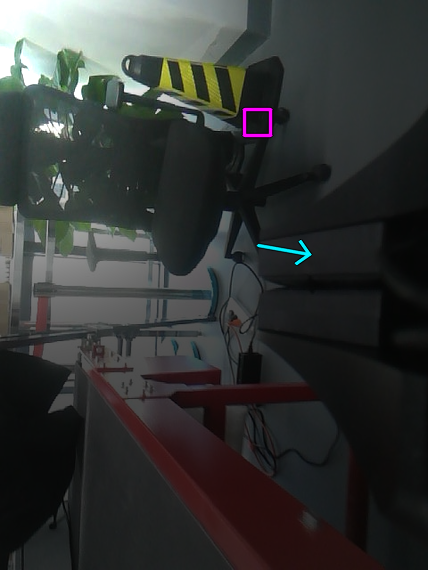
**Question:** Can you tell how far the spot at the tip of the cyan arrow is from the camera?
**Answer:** ~90 mm.

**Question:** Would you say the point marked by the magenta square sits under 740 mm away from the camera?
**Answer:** No.

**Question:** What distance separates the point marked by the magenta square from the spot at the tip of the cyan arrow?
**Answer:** ~1879 mm.

